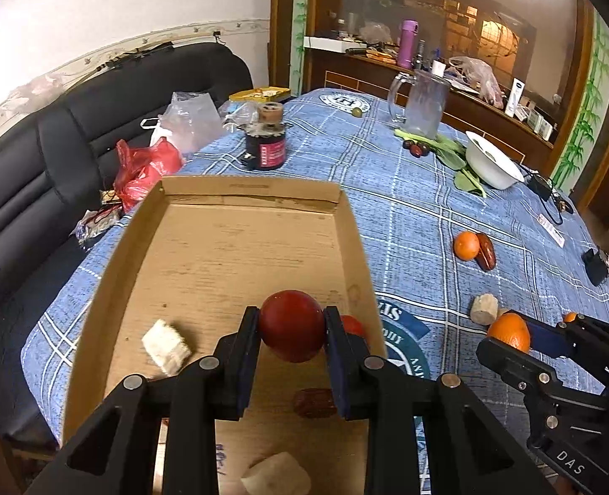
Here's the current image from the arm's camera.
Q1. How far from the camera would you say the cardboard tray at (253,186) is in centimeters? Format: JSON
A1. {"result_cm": 26.2}

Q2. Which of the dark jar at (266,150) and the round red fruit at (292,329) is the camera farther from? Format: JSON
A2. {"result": "dark jar"}

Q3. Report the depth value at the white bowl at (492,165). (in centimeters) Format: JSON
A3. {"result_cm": 35.0}

